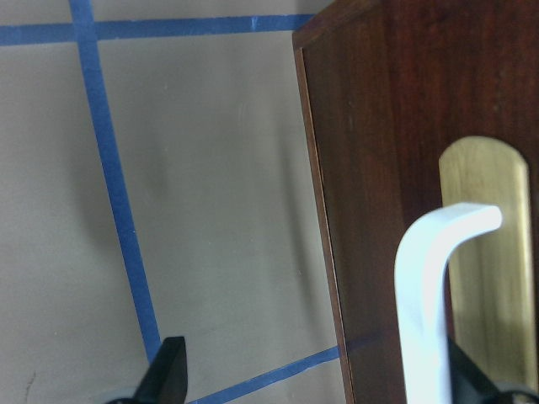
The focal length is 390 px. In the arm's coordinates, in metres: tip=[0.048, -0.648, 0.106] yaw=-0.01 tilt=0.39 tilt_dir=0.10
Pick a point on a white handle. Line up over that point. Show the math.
White handle: at (431, 239)
Spot straight below the gripper: (230, 280)
Gap right in the image ≈ 0.026 m
Gap up in the image ≈ 0.047 m
Image right, in the arm's axes = (cos(yaw), sin(yaw)) = (cos(-0.01), sin(-0.01)) = (1.000, -0.010)
Image up, in the arm's axes = (-sin(yaw), cos(yaw)) = (0.010, 1.000)
Move = gap right · image right + gap up · image up = 0.026 · (1.000, -0.010) + 0.047 · (0.010, 1.000) = (0.026, 0.047) m
Target = tip + move = (0.048, -0.648) + (0.026, 0.047) = (0.074, -0.601) m
Distance to move = √(0.026² + 0.047²) = 0.054 m
Lined up already (within 0.02 m)? 0.054 ≥ 0.02, so no
